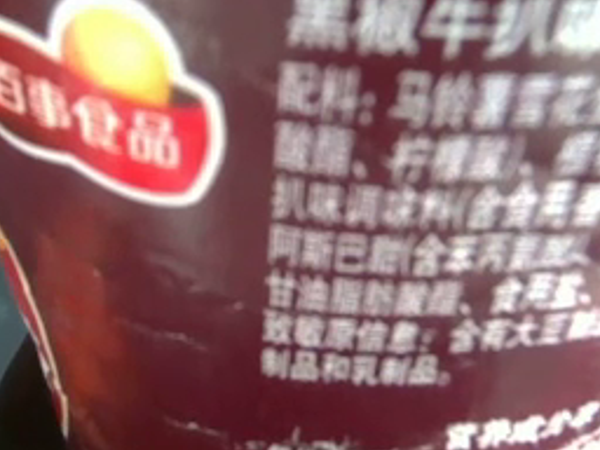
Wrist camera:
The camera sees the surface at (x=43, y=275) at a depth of 4.9 cm.
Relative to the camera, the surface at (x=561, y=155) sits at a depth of 3.8 cm.
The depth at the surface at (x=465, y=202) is 3.9 cm.
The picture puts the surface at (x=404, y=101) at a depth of 3.6 cm.
